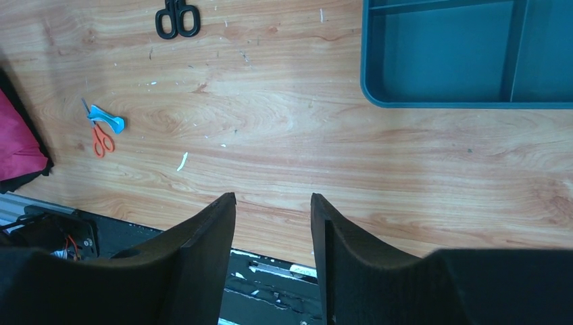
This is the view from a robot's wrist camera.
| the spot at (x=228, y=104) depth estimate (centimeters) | 33.2 |
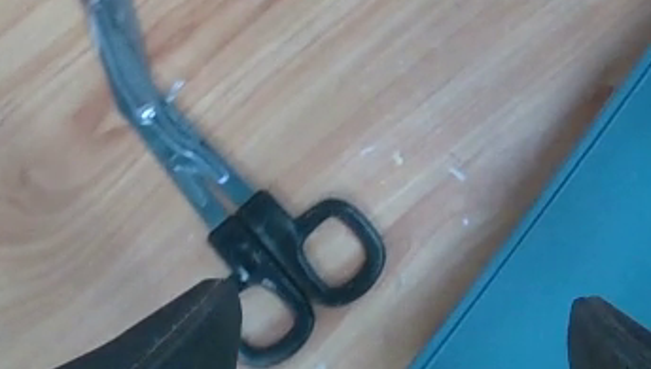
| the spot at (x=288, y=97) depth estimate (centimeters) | 27.4 |
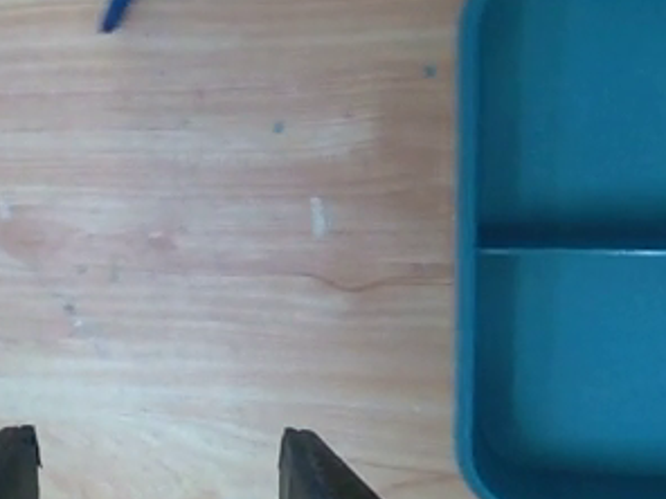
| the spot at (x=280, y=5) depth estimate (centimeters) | 28.3 |
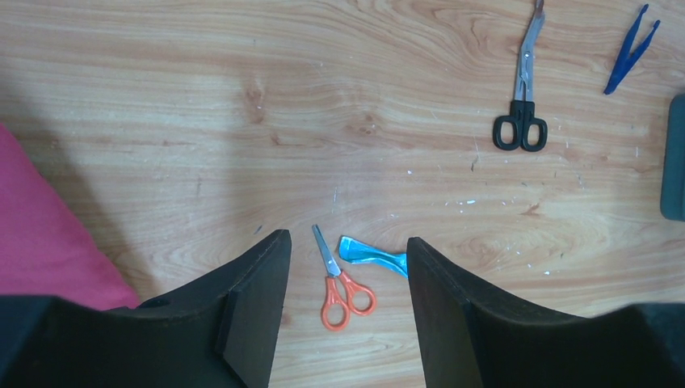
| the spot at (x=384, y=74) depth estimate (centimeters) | 28.8 |
